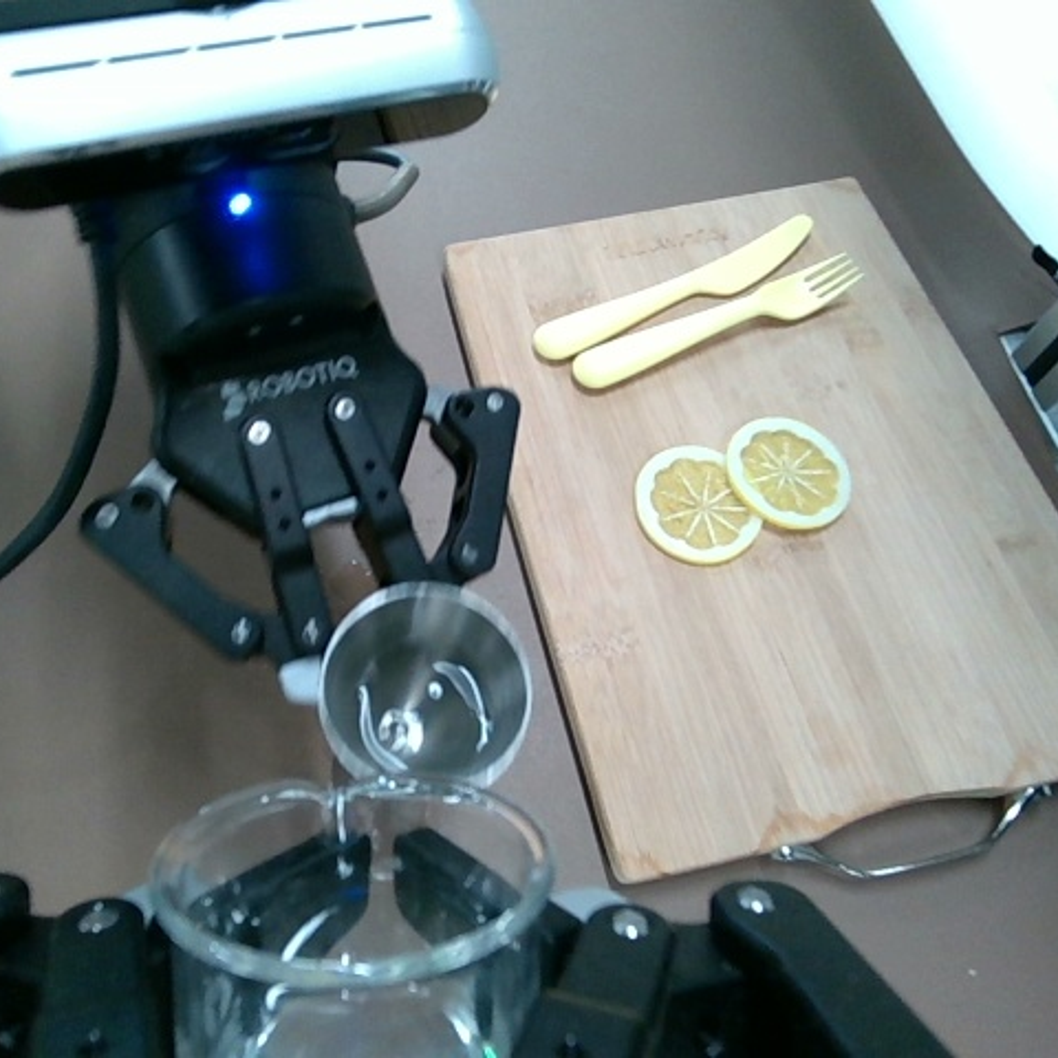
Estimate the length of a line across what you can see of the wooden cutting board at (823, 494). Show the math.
True size: about 23.7 cm
Edge pixels: (530, 577), (1012, 442)
Apparent size = sqrt((1012 - 530)^2 + (577 - 442)^2) = 501 px
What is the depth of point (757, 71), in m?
0.54
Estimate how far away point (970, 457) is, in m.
0.39
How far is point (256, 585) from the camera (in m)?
0.39
